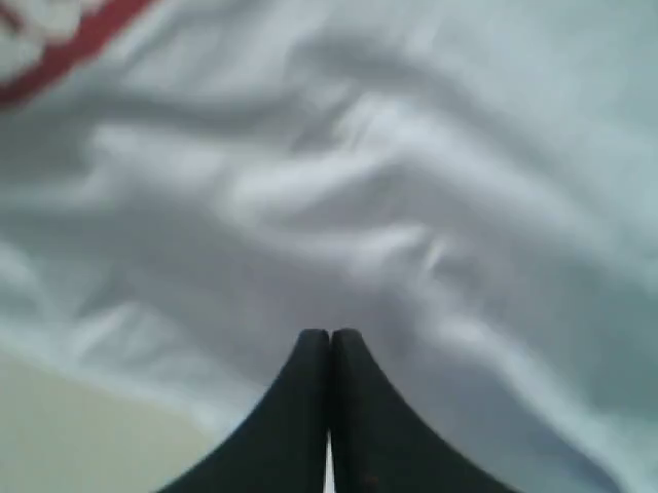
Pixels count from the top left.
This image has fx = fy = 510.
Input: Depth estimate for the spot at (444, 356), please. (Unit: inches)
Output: 8.9 in
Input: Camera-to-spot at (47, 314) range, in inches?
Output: 8.8 in
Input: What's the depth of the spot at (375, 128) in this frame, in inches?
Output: 8.2 in
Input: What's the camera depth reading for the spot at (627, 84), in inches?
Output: 8.1 in
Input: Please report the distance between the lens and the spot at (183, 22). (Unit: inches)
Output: 7.8 in
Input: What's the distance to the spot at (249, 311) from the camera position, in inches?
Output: 8.8 in
